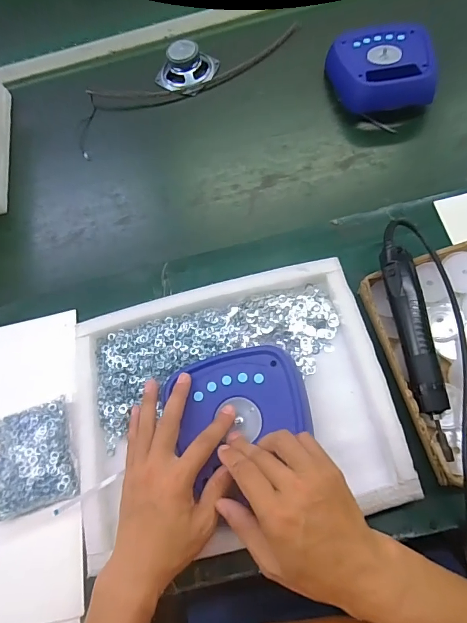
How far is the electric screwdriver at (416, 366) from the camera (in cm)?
44.0
